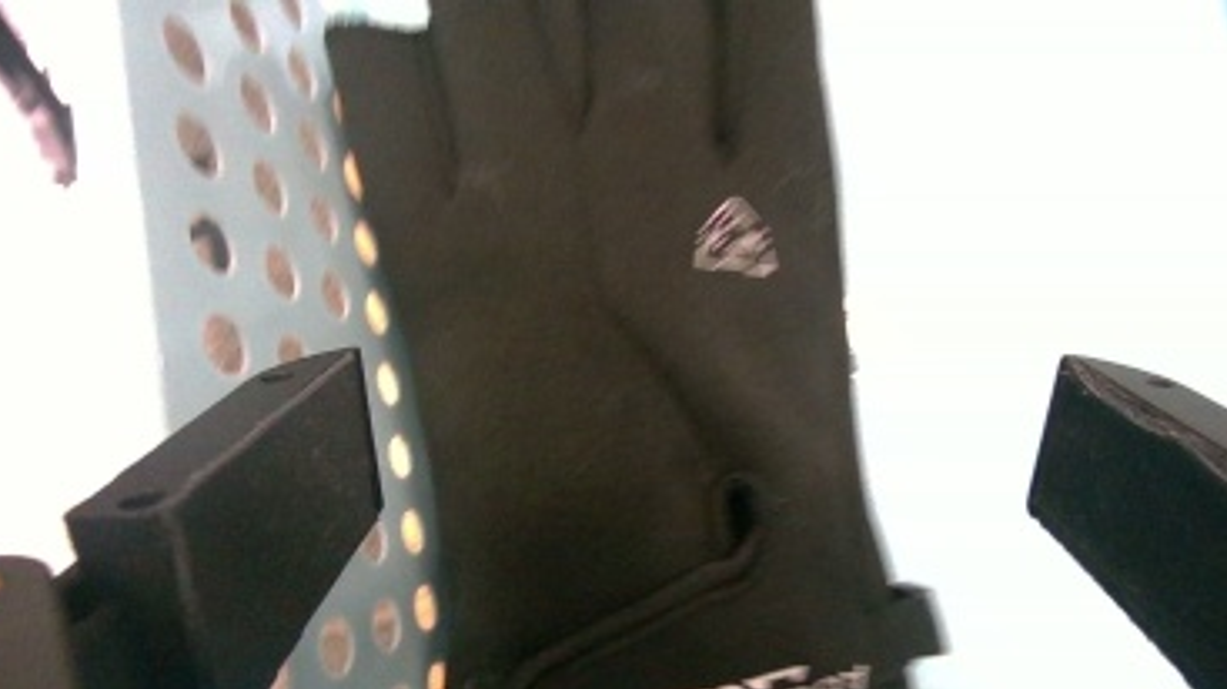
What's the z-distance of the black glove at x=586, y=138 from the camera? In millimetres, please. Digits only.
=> 127
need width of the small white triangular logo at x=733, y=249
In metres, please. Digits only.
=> 0.013
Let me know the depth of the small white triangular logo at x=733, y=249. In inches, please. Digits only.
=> 5.0
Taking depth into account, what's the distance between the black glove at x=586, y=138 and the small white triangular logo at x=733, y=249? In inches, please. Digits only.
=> 1.3
